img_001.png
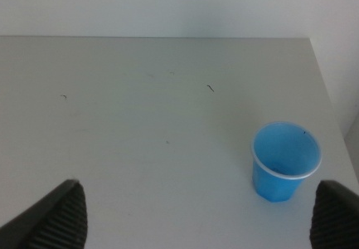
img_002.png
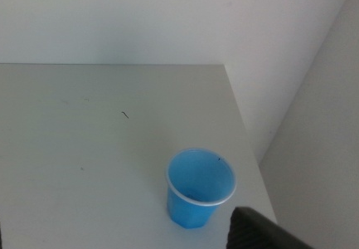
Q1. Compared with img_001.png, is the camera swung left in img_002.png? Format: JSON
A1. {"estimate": "no"}

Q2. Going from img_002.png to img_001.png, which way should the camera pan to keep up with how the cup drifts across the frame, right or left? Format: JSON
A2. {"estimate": "right"}

